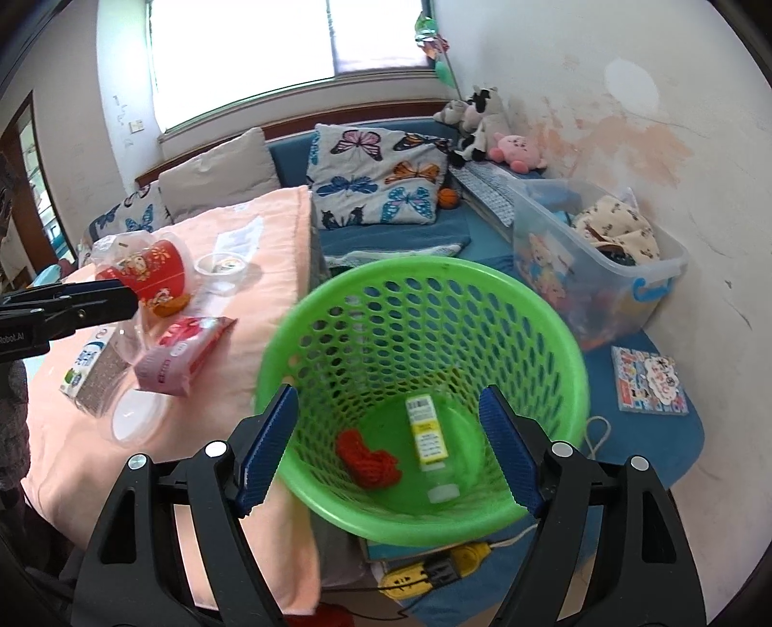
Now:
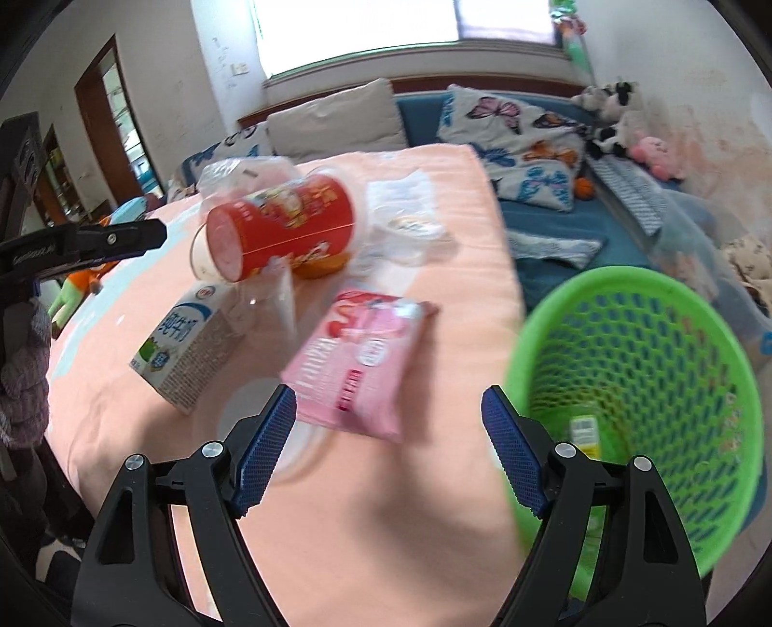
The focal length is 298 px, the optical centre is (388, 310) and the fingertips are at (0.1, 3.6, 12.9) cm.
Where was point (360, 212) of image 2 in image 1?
[187, 263]
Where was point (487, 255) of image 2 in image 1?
[280, 276]
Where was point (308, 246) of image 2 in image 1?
[154, 292]
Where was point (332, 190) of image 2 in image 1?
[166, 251]
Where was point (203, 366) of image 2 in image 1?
[102, 382]
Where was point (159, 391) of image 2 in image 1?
[77, 401]
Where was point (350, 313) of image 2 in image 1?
[174, 331]
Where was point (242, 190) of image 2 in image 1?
[119, 257]
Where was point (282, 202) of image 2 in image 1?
[134, 265]
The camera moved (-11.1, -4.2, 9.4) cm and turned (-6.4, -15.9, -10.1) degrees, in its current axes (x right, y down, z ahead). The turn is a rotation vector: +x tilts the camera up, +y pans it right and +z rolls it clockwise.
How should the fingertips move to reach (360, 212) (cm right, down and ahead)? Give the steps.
Same point in image 1: (187, 263)
Lens distortion: too large to triangulate
Estimated depth: about 24.0 cm
Right of the camera: about -2.4 cm
Down from the camera: about -8.2 cm
From the fingertips = (right, down, depth) - fingertips = (-2.4, -8.2, 24.0) - (0.1, 3.6, 12.9) = (-2.5, -11.8, 11.1) cm
Between the fingers? no
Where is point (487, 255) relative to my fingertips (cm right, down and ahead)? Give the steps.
Same point in image 1: (280, 276)
Lens distortion: too large to triangulate
Estimated depth: about 25.8 cm
Right of the camera: about 9.0 cm
Down from the camera: about -5.1 cm
From the fingertips = (right, down, depth) - fingertips = (9.0, -5.1, 25.8) - (0.1, 3.6, 12.9) = (8.9, -8.7, 12.9) cm
Between the fingers? no
